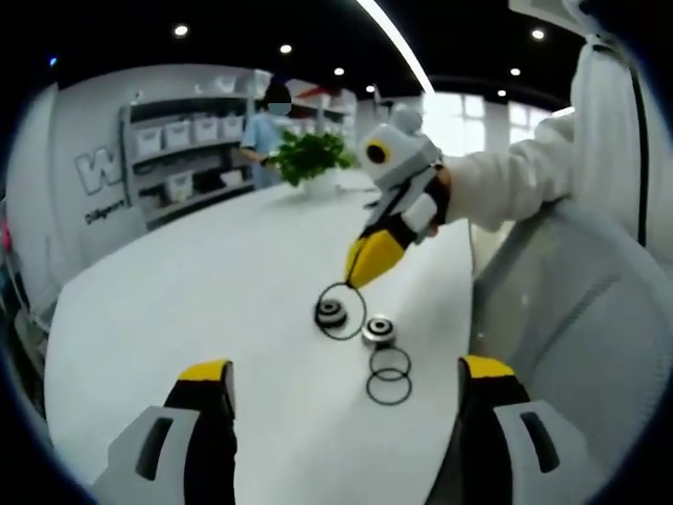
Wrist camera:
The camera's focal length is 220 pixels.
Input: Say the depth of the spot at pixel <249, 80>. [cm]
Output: 189.6
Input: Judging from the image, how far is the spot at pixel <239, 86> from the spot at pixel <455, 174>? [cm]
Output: 296.0
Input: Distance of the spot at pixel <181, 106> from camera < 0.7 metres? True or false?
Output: False
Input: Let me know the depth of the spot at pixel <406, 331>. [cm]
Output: 25.3
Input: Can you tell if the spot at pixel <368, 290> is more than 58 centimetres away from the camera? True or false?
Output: False
